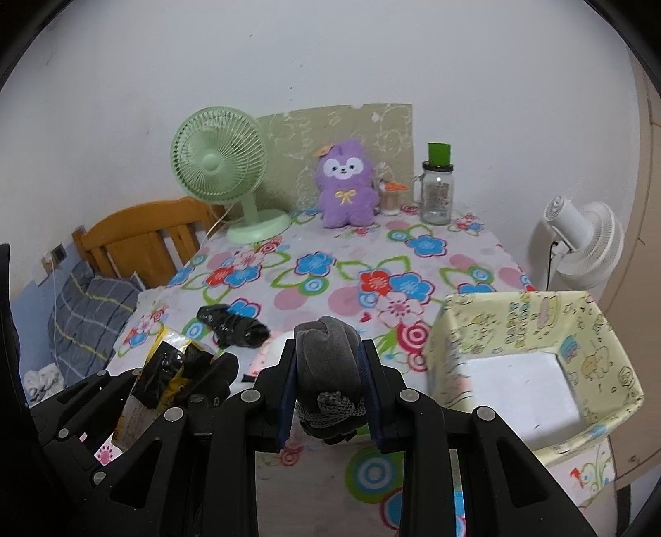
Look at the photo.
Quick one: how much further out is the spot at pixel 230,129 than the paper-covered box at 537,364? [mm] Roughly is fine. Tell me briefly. The spot at pixel 230,129 sits 174 millimeters further back.
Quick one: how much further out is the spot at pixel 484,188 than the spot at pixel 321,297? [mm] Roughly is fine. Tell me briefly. The spot at pixel 484,188 sits 213 millimeters further back.
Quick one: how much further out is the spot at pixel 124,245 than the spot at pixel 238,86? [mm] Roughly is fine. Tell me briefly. The spot at pixel 124,245 sits 292 millimeters further back.
